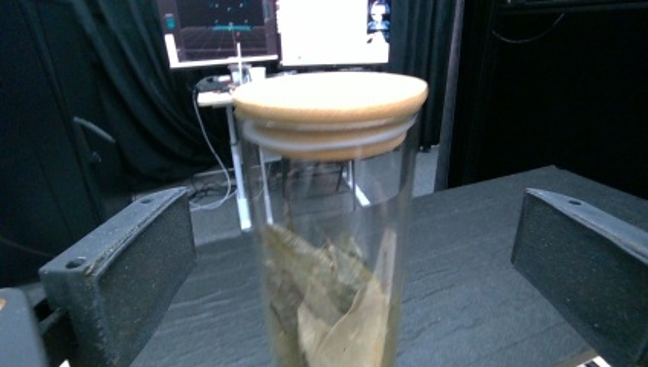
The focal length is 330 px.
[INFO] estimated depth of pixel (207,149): 2.12 m
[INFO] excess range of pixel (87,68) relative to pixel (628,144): 0.60 m
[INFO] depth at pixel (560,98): 1.18 m
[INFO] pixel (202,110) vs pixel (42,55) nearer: pixel (42,55)
